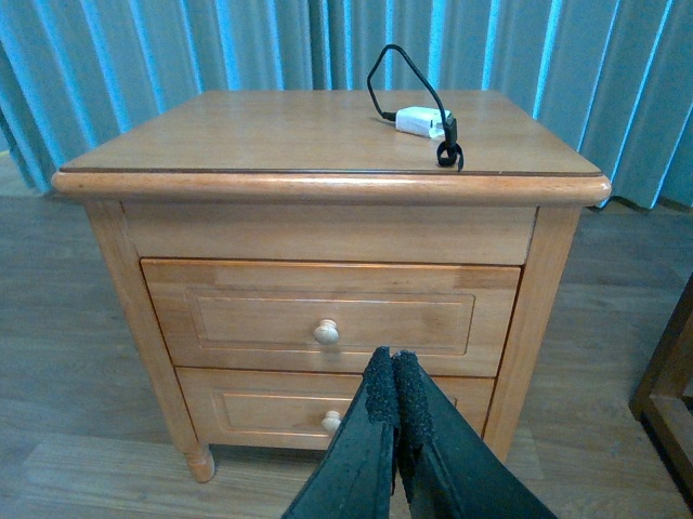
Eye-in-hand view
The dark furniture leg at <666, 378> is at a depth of 27.1 inches.
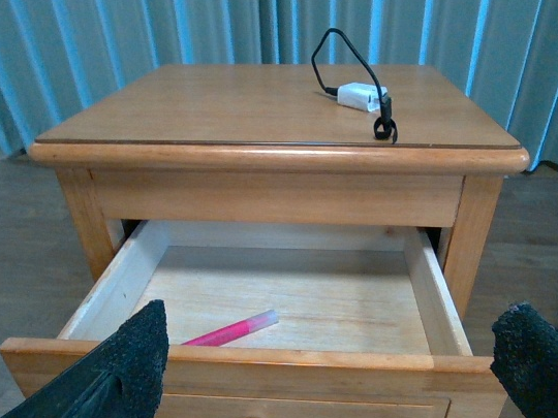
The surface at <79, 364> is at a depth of 2.9 inches.
